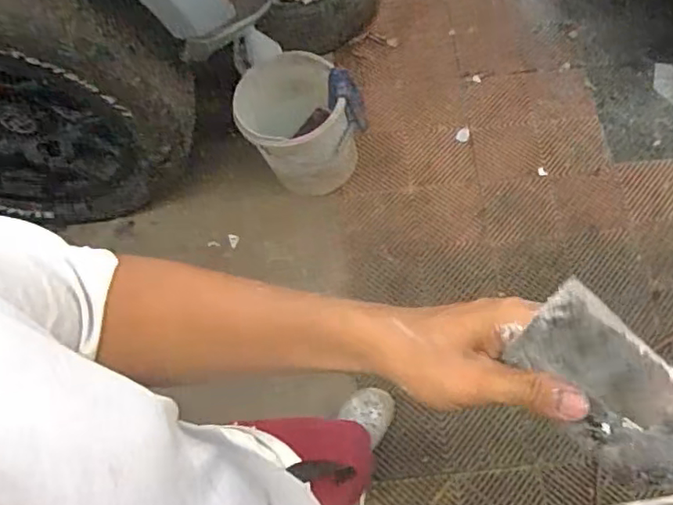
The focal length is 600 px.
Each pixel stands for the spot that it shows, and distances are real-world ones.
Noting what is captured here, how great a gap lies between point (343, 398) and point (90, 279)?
1161mm

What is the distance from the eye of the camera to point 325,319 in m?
0.392

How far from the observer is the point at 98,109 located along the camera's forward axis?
1517 millimetres

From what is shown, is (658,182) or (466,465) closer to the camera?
(466,465)

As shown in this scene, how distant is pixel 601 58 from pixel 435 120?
0.583 metres

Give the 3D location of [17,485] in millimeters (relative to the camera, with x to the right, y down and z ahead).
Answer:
(-120, 89, 247)

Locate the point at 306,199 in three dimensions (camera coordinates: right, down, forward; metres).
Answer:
(-0.082, -0.159, 1.814)

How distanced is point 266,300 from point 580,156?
1.551 metres

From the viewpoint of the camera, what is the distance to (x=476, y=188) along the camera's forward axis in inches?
67.82

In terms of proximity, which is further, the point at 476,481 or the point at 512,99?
the point at 512,99

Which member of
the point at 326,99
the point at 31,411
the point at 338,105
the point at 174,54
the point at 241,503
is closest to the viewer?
the point at 31,411

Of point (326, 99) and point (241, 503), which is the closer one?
point (241, 503)

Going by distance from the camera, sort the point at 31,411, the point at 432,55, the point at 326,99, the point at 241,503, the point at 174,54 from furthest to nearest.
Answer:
the point at 432,55
the point at 326,99
the point at 174,54
the point at 241,503
the point at 31,411

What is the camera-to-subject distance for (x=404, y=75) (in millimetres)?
1941

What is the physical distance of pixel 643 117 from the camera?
5.759 feet

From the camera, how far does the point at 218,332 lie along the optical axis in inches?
16.44

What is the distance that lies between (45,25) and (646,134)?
1584 mm

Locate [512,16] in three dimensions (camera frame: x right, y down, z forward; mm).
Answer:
(601, -800, 1979)

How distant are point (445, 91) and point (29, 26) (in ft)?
3.760

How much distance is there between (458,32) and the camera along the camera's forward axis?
1.989 m

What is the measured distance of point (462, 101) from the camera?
187.6 cm

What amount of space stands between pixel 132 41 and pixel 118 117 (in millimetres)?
239

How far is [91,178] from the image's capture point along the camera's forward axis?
1.717 meters
